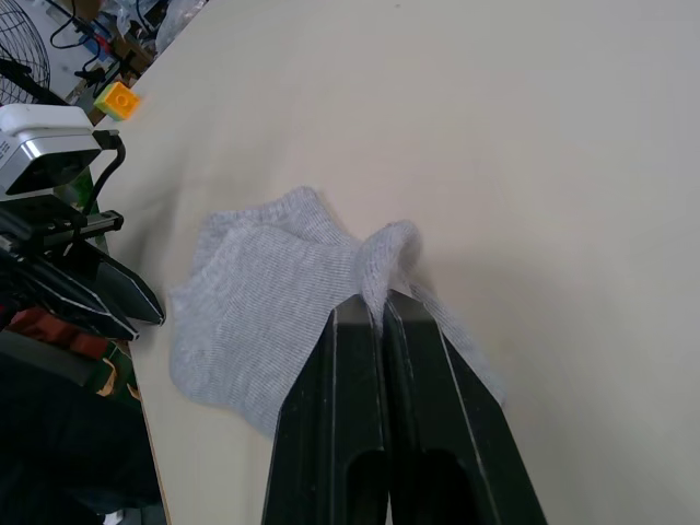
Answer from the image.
Is point (260, 269) less than 7.9 cm out from the lens? True or false? false
Determine whether point (148, 224) is positioned farther from the camera than point (219, 360). True or false? true
what depth is point (411, 385) at
(Unit: cm) It's about 6.3 cm away.
I'm trying to tell which is farther from the camera, point (409, 16) or point (346, 338). Point (409, 16), it's more distant.
Now find how far point (148, 224) is from point (411, 385). (Unit: cm) Looks like 34.9 cm.
Report the depth value at point (311, 363). (Unit: cm) Somewhere near 7.2 cm.
How far is point (311, 363) from point (409, 16)? (Unit: cm) Somewhere around 28.1 cm.
